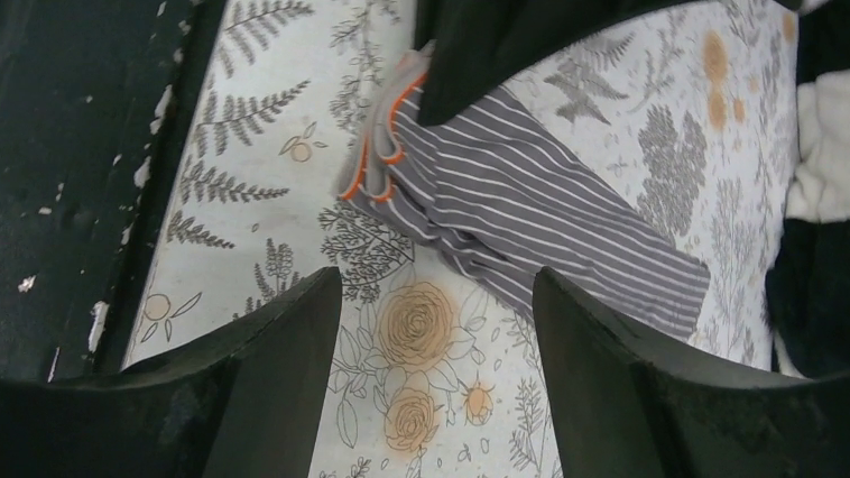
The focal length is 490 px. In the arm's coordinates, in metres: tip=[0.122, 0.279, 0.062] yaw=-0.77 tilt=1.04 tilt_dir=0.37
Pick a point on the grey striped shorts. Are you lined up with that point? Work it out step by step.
Grey striped shorts: pixel (472, 183)
Spot straight below the gripper: (350, 262)
Offset right in the picture ≈ 0.053 m
Offset up in the picture ≈ 0.035 m
Picture right, in the arm's axes = (cos(yaw), sin(yaw)) = (cos(-0.77), sin(-0.77)) = (0.718, -0.696)
Picture up, in the arm's axes = (-sin(yaw), cos(yaw)) = (0.696, 0.718)
Move = offset right · picture right + offset up · picture up = 0.053 · (0.718, -0.696) + 0.035 · (0.696, 0.718) = (0.062, -0.012) m
Goal = tip + move = (0.122, 0.279) + (0.062, -0.012) = (0.184, 0.267) m
Length of the move = √(0.062² + (-0.012)²) = 0.063 m
Lined up (within 0.02 m)? 0.063 ≥ 0.02, so no
